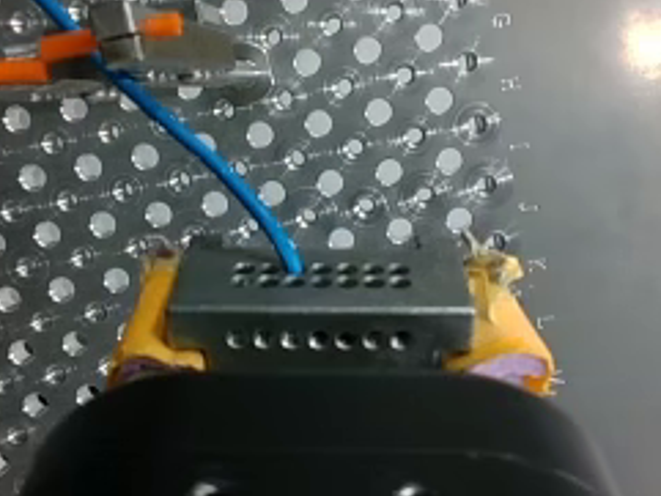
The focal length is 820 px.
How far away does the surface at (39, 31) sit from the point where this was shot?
11 inches from the camera.

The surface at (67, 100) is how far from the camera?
The depth is 11 inches.

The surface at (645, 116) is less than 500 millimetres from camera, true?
yep

